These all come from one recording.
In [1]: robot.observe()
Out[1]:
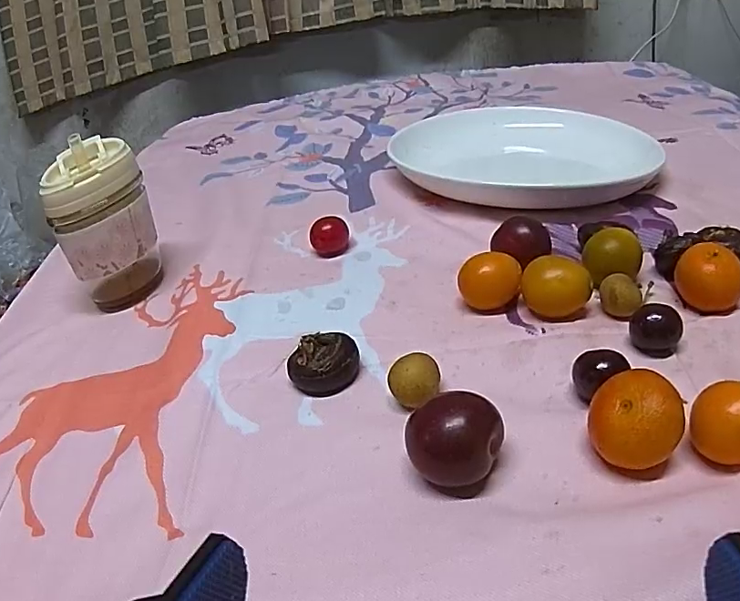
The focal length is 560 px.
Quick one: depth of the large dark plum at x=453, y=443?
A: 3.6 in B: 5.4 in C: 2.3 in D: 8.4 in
D
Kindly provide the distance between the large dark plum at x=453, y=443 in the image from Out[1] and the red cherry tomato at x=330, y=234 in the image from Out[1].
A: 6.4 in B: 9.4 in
B
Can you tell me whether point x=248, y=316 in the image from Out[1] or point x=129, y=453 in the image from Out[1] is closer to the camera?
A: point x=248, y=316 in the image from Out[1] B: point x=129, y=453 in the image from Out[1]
B
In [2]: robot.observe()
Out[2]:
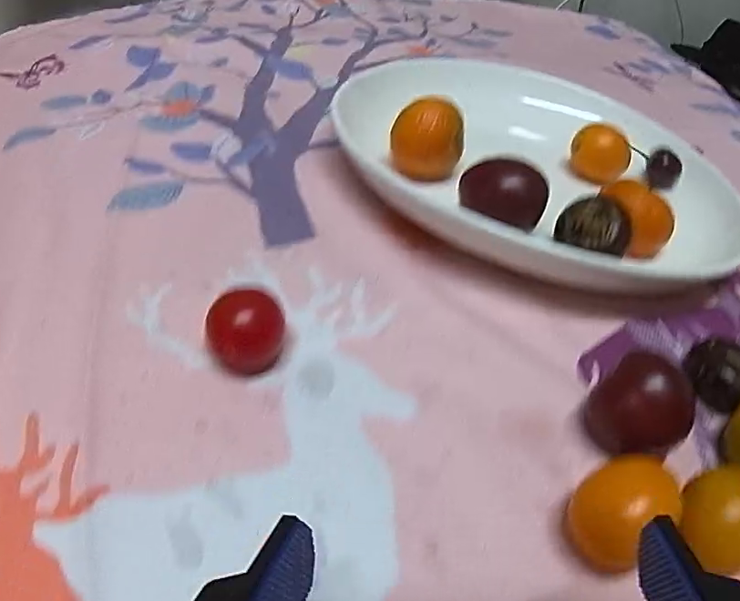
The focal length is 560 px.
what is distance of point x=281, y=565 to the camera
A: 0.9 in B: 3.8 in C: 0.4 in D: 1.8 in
B
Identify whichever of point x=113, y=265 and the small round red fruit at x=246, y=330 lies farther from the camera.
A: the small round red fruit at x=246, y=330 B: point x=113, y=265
B
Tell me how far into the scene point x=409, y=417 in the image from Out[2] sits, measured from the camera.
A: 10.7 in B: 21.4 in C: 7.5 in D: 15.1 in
C
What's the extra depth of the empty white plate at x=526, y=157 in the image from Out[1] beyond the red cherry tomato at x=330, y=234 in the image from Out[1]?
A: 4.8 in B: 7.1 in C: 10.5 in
A
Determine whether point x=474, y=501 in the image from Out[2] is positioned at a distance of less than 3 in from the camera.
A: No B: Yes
A
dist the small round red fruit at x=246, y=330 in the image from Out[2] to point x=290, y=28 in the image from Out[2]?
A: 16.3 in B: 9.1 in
A
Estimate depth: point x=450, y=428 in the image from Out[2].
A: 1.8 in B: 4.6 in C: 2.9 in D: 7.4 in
D
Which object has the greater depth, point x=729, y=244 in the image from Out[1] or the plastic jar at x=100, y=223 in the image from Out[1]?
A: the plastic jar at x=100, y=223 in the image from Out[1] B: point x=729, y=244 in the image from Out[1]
A
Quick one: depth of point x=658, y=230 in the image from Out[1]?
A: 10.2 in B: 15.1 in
B
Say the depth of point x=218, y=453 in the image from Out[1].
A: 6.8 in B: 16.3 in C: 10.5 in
C
